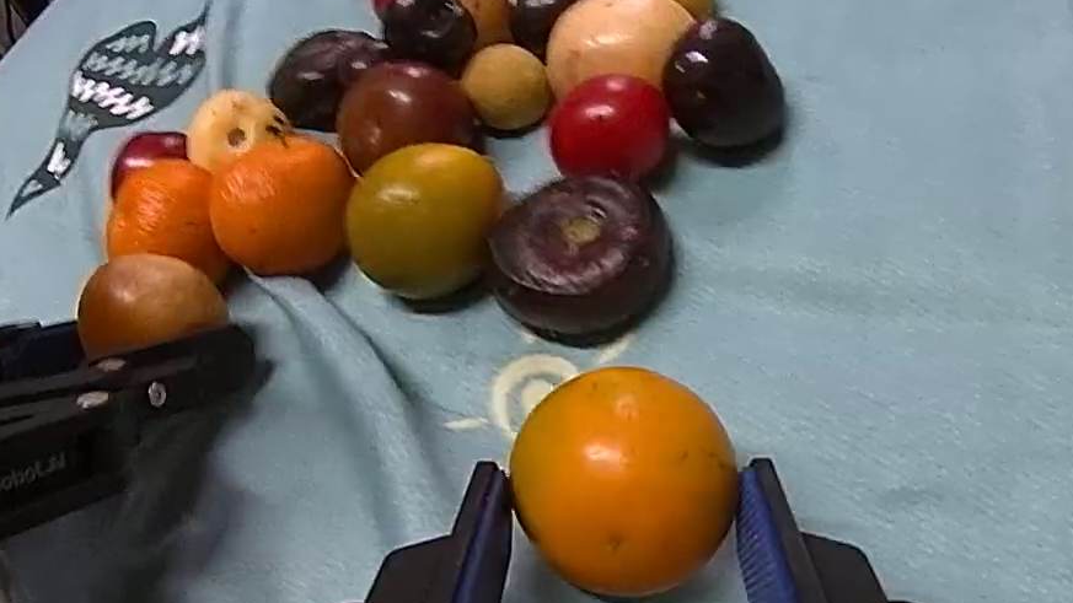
Q1. With focus locked on the tan fruit at (505, 79), does the small orange fruit at (622, 467) sit behind the focus or in front of the focus? Format: JSON
A1. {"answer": "in front of the focus"}

Q2. After mirroring the image top-to-bottom, which would appear higher, the tan fruit at (505, 79) or the small orange fruit at (622, 467)? Format: JSON
A2. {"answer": "the small orange fruit"}

Q3. With two side-by-side cameras at this spot, which would have the smaller pixel offset between views: the tan fruit at (505, 79) or the small orange fruit at (622, 467)? Format: JSON
A3. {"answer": "the tan fruit"}

